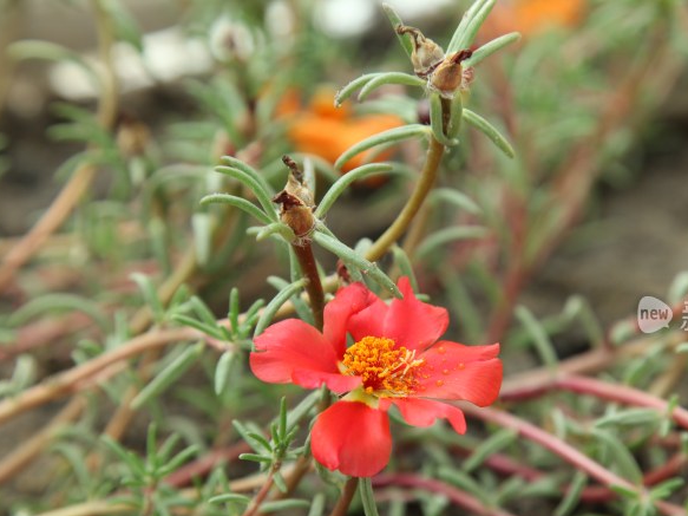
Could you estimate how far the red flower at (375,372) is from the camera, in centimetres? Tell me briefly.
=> The red flower at (375,372) sits 22.0 centimetres from the camera.
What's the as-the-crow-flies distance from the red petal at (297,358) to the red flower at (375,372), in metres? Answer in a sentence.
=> The estimated distance from the red flower at (375,372) to the red petal at (297,358) is 0.013 metres.
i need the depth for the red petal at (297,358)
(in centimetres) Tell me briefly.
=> The depth of the red petal at (297,358) is 21.3 centimetres.
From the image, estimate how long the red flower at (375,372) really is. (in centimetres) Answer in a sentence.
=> End to end, the red flower at (375,372) spans about 3.8 centimetres.
